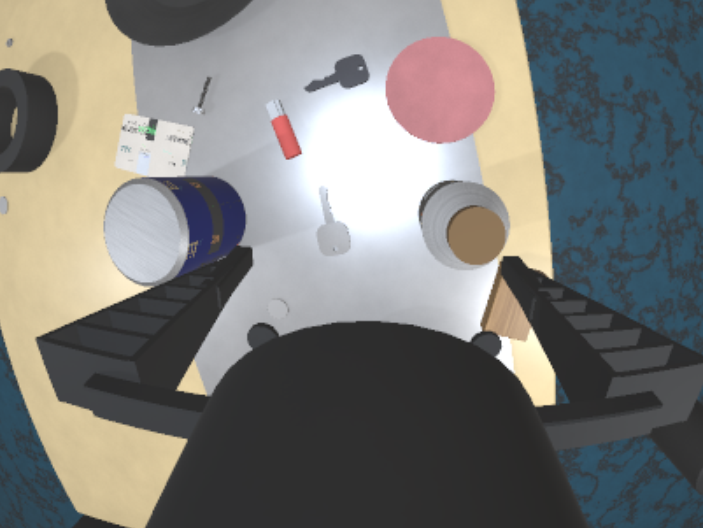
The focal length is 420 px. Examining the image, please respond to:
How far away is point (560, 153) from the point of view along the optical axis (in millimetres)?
1027

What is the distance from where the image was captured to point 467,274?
0.346m

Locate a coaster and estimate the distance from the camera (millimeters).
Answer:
(440, 90), 313 millimeters

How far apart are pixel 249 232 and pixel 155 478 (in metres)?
0.353

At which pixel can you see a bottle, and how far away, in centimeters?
(467, 227), 20.7 centimeters

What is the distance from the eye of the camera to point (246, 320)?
1.251 feet

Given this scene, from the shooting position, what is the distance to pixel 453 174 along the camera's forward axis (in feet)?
1.083

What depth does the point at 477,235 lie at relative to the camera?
0.679 feet

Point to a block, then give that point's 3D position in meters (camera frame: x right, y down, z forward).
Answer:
(505, 311), at (0.124, 0.041, 0.328)

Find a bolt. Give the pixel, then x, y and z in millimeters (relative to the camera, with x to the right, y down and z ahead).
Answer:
(205,86), at (-132, -151, 335)

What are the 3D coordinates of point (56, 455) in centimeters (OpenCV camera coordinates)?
(-43.8, 29.6, 48.3)

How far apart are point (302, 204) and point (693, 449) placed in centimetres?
54.4

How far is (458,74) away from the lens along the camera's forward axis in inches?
12.14

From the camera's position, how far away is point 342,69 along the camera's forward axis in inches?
12.61

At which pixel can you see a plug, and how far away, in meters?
(283, 130), 0.328 meters

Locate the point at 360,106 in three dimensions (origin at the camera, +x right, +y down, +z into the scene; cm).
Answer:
(0.6, -12.9, 32.8)

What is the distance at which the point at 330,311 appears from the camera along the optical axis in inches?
14.50

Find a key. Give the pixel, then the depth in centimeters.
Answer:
(332, 230), 35.0 centimeters
